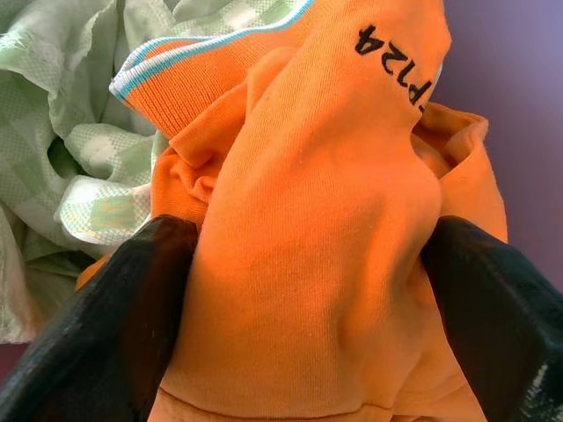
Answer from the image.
What's the camera's distance to the orange shirt at [308, 221]? I need it in centimetres. Digits only. 7.8
How far does the spot at [425, 185] lie from the point of view of this shot? I need it in centimetres. Digits only. 9.0
How far is the spot at [208, 374] from where the picture was taken? I need it in centimetres. Digits only. 7.9
please estimate depth for the spot at [211, 354]
I need it in centimetres. Digits only. 7.9
Would you say the spot at [170, 343] lies more than 6 centimetres from where the camera is? Return a boolean. true
From the camera, how far is the spot at [274, 157]? I need it in centimetres. Digits only. 7.9
